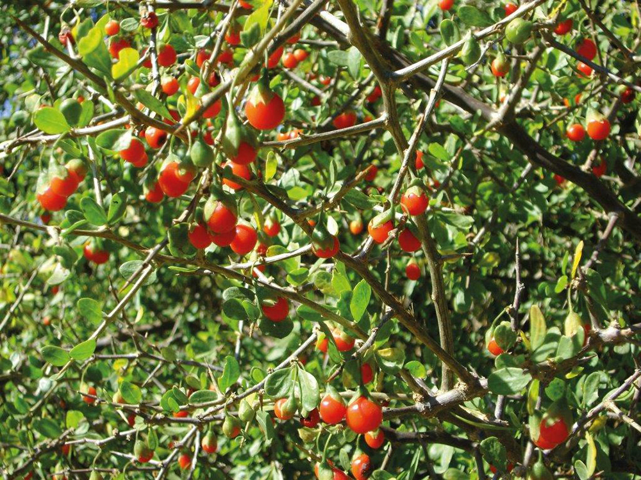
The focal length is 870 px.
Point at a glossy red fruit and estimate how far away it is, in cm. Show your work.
Location: (265, 112)
Opposite edges: (245, 114), (284, 110)
Apparent size = √((284 - 245)² + (114 - 110)²) = 39 px
Physical size ≈ 1.0 cm
Depth = focal length · physical size / apparent size = 870 · 1.0 / 39 = 22.3 cm
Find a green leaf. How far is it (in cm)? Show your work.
Location: (308, 391)
Opposite edges: (305, 370), (310, 411)
Apparent size = √((310 - 305)² + (411 - 370)²) = 41 px
Physical size ≈ 1.2 cm
Depth = focal length · physical size / apparent size = 870 · 1.2 / 41 = 25.5 cm
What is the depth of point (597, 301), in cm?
27.0
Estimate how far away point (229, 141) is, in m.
0.204
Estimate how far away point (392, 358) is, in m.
0.251
